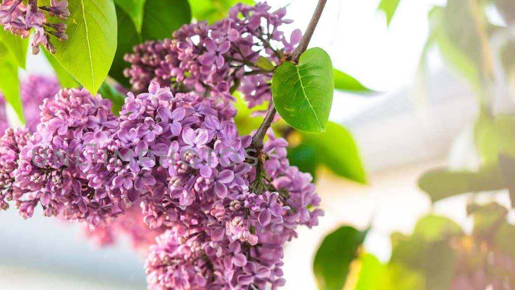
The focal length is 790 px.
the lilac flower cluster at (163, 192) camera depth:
38.6 cm
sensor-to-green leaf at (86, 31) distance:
42.2 cm
